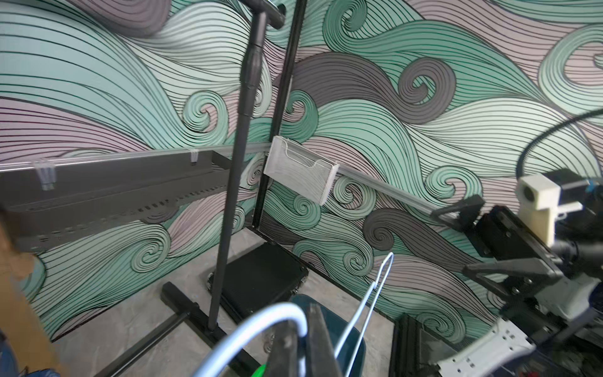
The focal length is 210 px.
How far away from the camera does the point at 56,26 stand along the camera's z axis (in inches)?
12.70

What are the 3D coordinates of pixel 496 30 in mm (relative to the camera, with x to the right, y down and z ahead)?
(498, -378, 528)

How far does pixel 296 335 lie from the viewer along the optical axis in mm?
74

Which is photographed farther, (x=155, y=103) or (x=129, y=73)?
(x=155, y=103)

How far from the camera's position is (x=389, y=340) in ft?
2.293

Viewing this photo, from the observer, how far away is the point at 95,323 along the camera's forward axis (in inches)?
20.47

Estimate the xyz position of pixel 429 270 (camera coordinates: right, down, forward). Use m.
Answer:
(0.462, 0.254, 0.740)

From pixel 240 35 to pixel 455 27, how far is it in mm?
581

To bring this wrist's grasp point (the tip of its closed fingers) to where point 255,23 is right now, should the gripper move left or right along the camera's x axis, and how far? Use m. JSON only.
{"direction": "left", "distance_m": 0.058}

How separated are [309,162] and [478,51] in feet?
1.764

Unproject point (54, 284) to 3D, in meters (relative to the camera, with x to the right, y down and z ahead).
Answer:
(-0.527, 0.187, 0.456)

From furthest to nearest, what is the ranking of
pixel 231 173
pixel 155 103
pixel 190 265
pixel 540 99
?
pixel 190 265
pixel 540 99
pixel 155 103
pixel 231 173

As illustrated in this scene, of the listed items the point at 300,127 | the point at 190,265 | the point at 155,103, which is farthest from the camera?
the point at 300,127

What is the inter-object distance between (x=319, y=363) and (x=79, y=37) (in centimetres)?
54.2

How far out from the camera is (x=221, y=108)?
0.635 m

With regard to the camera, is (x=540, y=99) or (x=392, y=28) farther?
(x=392, y=28)

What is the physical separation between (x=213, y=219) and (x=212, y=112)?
0.377 m

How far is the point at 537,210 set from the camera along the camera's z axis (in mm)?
263

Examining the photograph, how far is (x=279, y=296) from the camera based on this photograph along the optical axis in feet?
2.141

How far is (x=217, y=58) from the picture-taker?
22.10 inches

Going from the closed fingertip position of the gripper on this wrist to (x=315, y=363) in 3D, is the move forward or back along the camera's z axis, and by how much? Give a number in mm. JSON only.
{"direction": "back", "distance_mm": 33}

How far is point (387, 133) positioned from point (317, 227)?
0.443 m

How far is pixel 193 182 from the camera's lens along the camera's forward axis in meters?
0.462

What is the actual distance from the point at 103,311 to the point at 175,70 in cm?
60.6

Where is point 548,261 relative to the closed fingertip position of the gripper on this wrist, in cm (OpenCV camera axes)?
(29.5, 2.5, 15.3)

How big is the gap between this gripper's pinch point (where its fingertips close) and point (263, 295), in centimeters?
60.1

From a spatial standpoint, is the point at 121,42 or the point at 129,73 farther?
the point at 129,73
